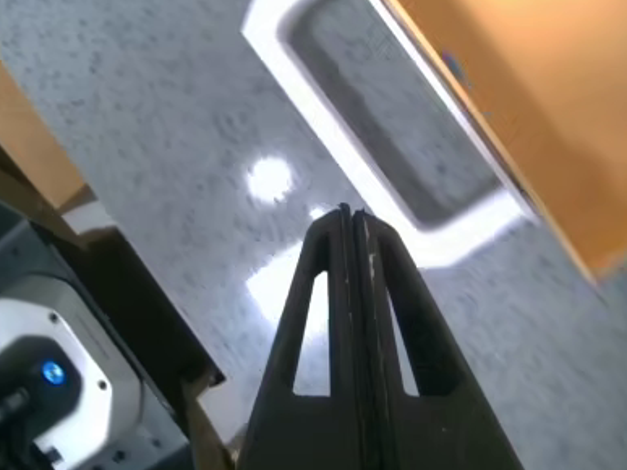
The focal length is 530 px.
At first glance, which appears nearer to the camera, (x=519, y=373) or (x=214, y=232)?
(x=519, y=373)

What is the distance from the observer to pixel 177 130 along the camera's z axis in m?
0.291

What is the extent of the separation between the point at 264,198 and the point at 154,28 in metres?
0.108

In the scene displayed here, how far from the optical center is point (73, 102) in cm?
30.4

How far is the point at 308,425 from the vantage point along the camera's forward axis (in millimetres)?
72

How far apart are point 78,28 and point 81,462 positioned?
31.8 centimetres

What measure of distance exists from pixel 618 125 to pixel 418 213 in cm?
9.5

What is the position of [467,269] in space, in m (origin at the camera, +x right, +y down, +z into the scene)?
(0.078, 0.018, 0.266)

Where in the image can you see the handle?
(329, 94)

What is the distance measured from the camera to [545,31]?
23.4 cm

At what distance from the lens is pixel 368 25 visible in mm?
257

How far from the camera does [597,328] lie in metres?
0.256

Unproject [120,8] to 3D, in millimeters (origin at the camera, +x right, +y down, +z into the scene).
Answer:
(-104, -122, 286)

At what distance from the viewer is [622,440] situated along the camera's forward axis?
262 millimetres

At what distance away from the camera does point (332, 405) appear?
2.97 inches

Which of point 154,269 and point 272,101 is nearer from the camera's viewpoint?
point 272,101

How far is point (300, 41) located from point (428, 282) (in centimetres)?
13.8

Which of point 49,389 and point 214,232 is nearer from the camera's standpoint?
point 214,232
